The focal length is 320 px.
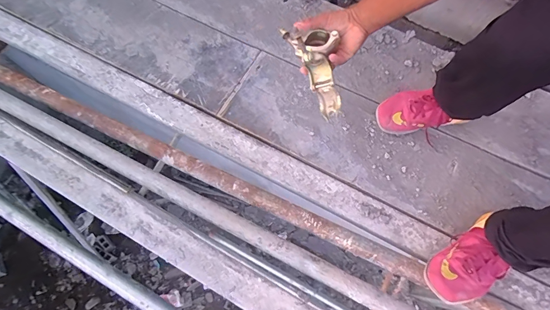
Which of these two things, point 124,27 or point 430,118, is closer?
point 430,118

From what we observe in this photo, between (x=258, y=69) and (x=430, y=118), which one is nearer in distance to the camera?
(x=430, y=118)

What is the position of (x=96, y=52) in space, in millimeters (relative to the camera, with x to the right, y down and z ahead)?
(-518, -298, 940)

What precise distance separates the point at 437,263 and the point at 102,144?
859 millimetres

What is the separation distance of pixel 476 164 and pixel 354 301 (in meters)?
0.49

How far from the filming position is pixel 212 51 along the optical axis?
98.3 cm

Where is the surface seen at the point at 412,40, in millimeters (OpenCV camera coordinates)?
(425, -355, 1003)

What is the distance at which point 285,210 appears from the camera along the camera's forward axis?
0.79m

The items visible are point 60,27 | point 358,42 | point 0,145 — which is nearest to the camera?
point 358,42

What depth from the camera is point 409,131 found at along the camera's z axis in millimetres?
886

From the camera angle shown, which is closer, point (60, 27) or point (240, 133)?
point (240, 133)

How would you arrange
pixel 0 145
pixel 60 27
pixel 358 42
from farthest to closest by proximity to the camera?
pixel 60 27 > pixel 0 145 > pixel 358 42

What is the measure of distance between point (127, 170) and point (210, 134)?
8.91 inches

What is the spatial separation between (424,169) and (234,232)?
0.52 m

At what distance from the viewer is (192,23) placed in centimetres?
100.8

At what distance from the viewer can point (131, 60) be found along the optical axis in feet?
3.06

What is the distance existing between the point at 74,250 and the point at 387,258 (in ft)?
2.59

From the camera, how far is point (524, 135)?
0.90m

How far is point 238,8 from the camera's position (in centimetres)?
105.7

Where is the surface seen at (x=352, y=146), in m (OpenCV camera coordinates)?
(0.209, -0.023, 0.870)

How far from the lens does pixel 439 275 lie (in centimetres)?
68.4

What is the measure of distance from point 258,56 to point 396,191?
552 millimetres

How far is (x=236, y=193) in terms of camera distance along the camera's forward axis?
810 mm
